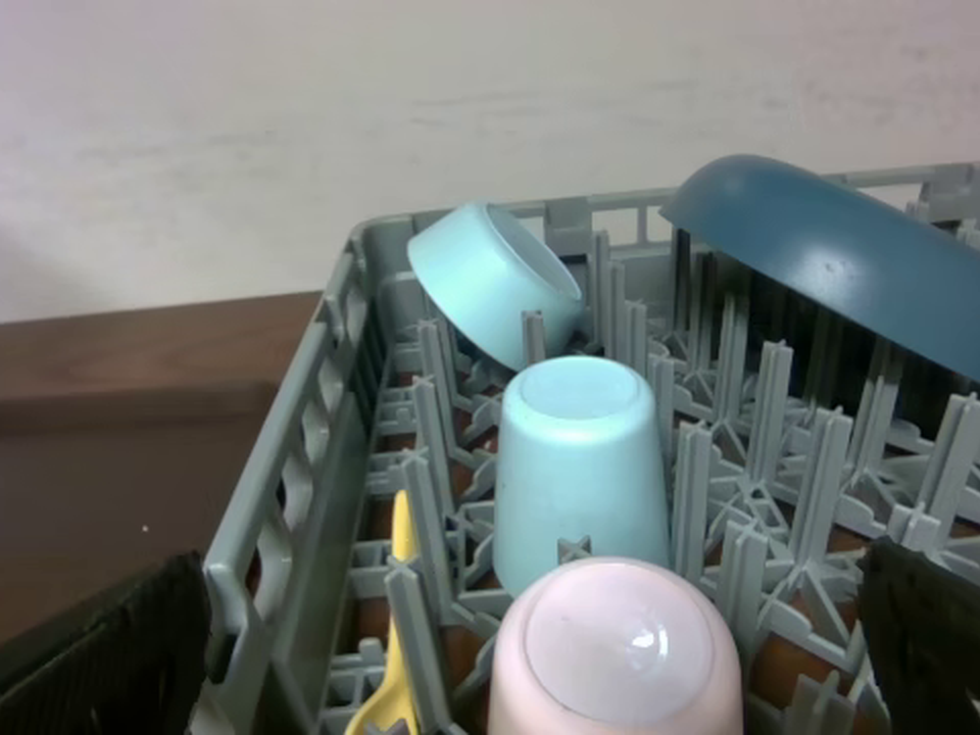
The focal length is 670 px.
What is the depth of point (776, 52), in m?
0.559
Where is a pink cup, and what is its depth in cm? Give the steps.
Location: (615, 646)
Endpoints: (497, 646), (733, 646)
Span in the image = 733 - 497 = 236 px
Real span ≈ 5.5 cm
Distance = focal length · real span / span in the image = 670 · 5.5 / 236 = 15.6 cm
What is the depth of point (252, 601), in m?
0.221
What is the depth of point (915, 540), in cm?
20.4
